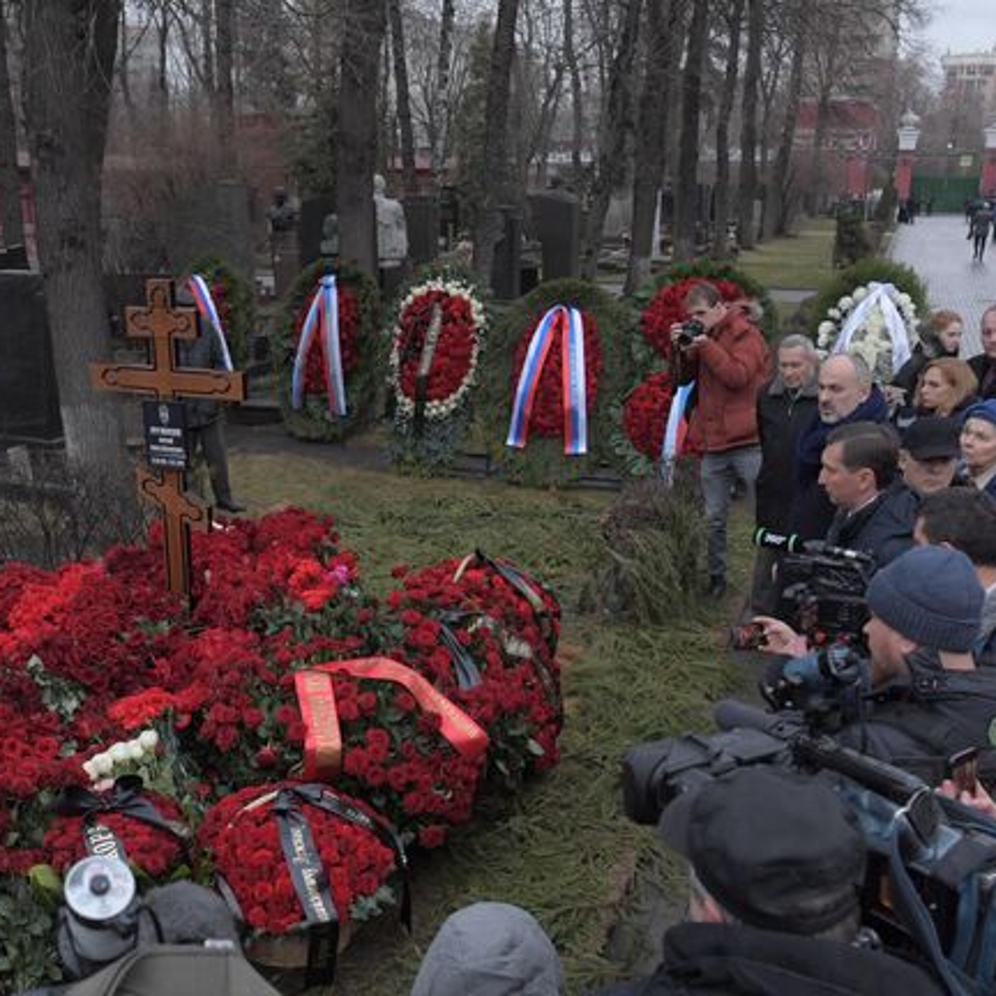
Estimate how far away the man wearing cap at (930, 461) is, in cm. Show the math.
Edges: (926, 416), (926, 496)
Actual size ≈ 27.6 cm
Size in pixels = 496 - 416 = 80 px
Focal length ≈ 1180 px
Distance = focal length · actual size / size in pixels = 1180 · 27.6 / 80 = 407.1 cm
